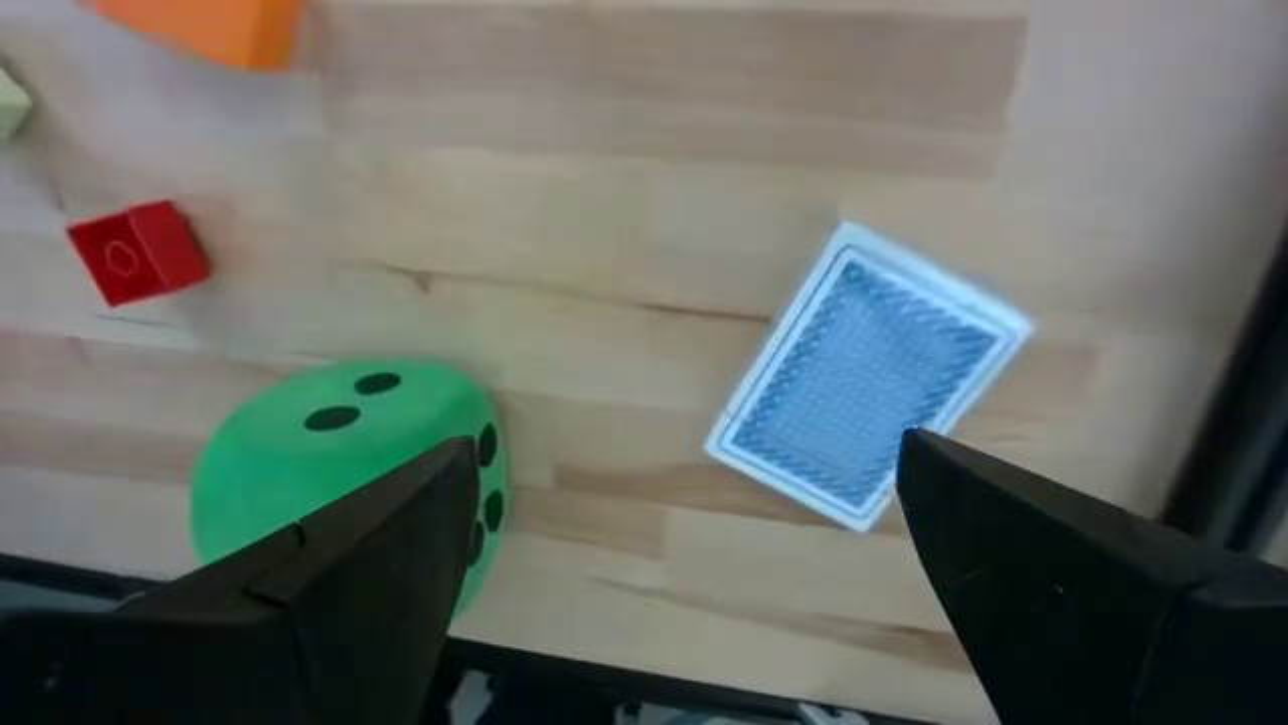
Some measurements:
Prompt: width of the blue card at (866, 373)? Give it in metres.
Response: around 0.067m

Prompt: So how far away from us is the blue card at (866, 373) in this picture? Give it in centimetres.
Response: around 21.1cm

